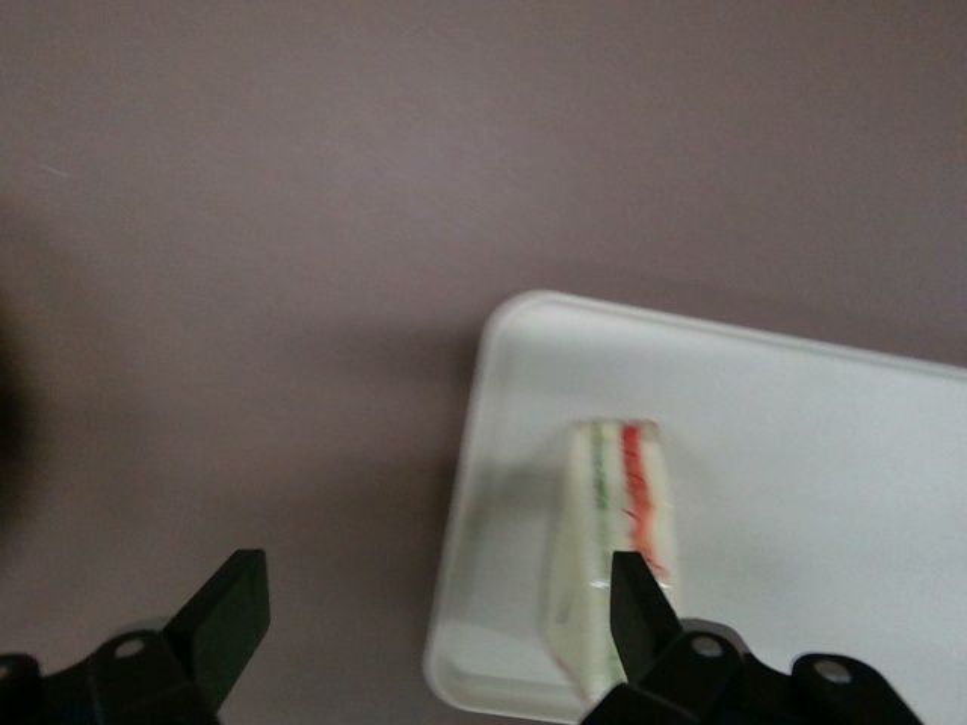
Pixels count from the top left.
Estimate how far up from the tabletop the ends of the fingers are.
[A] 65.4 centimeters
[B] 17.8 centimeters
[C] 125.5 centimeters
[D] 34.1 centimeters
B
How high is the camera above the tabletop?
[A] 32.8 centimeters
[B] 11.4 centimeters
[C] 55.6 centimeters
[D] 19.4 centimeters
A
